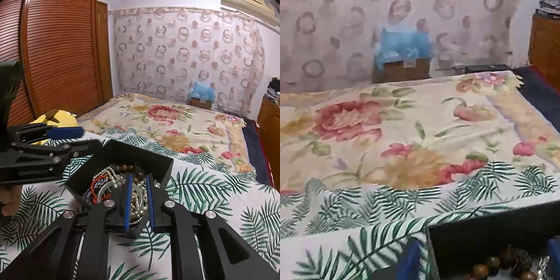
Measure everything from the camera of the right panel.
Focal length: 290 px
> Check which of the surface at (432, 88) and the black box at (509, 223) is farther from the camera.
The surface at (432, 88) sits farther back.
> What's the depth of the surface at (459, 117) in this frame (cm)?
It's roughly 101.9 centimeters from the lens.
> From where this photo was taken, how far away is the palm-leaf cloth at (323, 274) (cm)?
That's 21.9 centimeters.
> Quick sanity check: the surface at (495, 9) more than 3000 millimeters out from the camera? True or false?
false
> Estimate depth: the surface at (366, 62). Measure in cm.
Depth: 191.9 centimeters.
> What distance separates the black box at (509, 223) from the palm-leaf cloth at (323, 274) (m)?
0.163 meters or so.
